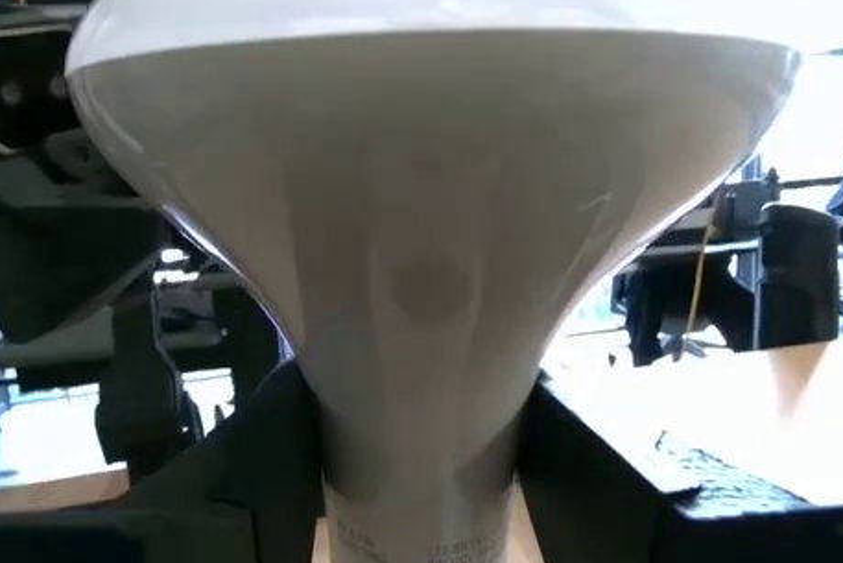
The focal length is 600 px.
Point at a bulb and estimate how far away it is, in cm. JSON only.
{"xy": [423, 157], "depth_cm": 6.2}
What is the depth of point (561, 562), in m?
0.08
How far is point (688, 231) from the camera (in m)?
2.06
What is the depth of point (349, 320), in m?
0.08
